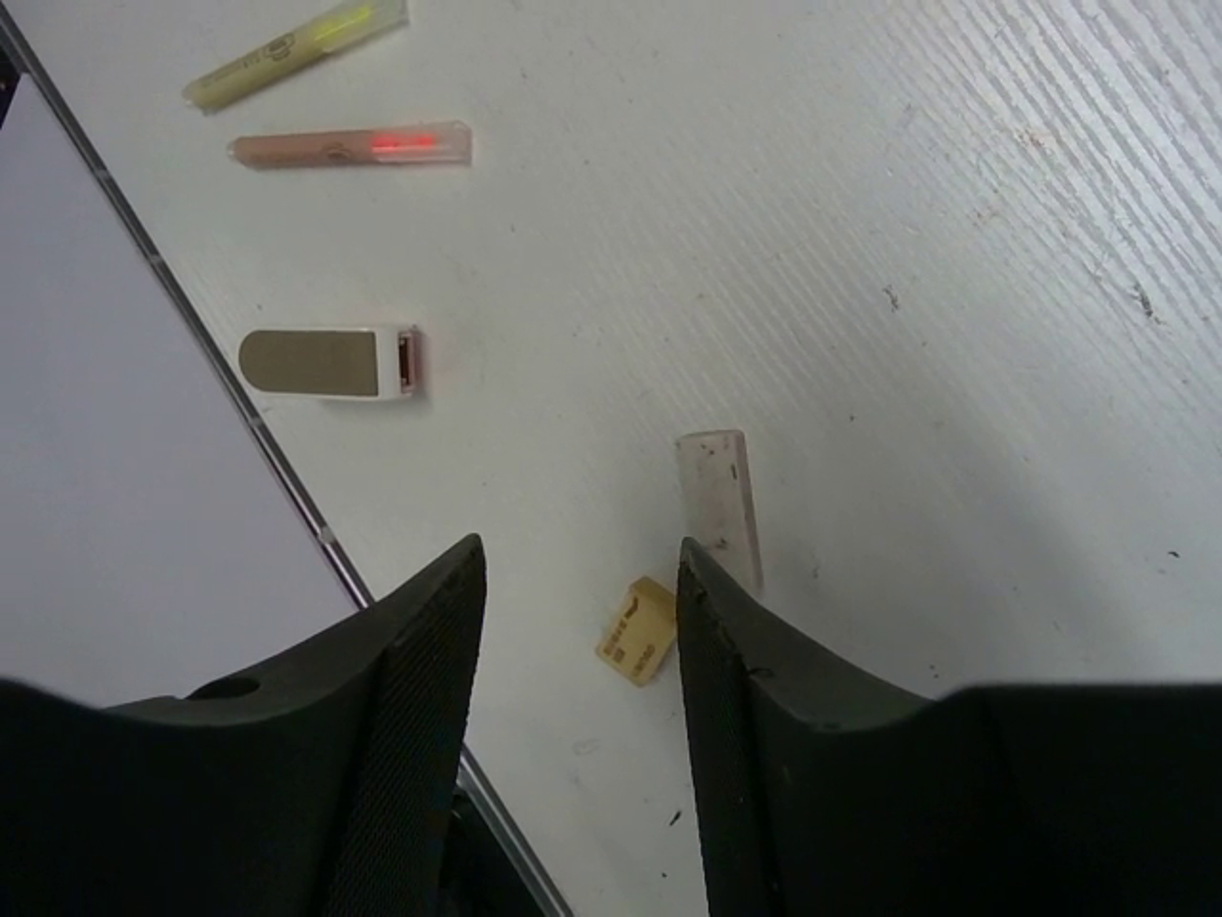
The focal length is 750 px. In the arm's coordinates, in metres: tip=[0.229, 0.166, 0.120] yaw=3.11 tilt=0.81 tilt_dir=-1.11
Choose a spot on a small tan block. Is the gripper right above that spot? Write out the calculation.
Small tan block: pixel (638, 640)
Spot straight below the gripper: (732, 468)
Offset right in the image ≈ -0.032 m
Offset up in the image ≈ -0.064 m
Image right, in the arm's axes = (cos(yaw), sin(yaw)) = (cos(3.11), sin(3.11)) = (-1.000, 0.032)
Image up, in the arm's axes = (-sin(yaw), cos(yaw)) = (-0.032, -1.000)
Move = offset right × image right + offset up × image up = -0.032 × (-1.000, 0.032) + (-0.064) × (-0.032, -1.000) = (0.034, 0.063) m
New position = tip + move = (0.229, 0.166) + (0.034, 0.063) = (0.263, 0.229) m
Length of the move = √(0.034² + 0.063²) = 0.072 m
Lined up (within 0.02 m)? 0.072 ≥ 0.02, so no
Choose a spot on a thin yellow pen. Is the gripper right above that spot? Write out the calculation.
Thin yellow pen: pixel (243, 71)
Spot straight below the gripper: (732, 468)
Offset right in the image ≈ -0.207 m
Offset up in the image ≈ 0.143 m
Image right, in the arm's axes = (cos(yaw), sin(yaw)) = (cos(3.11), sin(3.11)) = (-1.000, 0.032)
Image up, in the arm's axes = (-sin(yaw), cos(yaw)) = (-0.032, -1.000)
Move = offset right × image right + offset up × image up = -0.207 × (-1.000, 0.032) + 0.143 × (-0.032, -1.000) = (0.202, -0.150) m
New position = tip + move = (0.229, 0.166) + (0.202, -0.150) = (0.431, 0.016) m
Length of the move = √(0.202² + (-0.150)²) = 0.252 m
Lined up (within 0.02 m)? 0.252 ≥ 0.02, so no
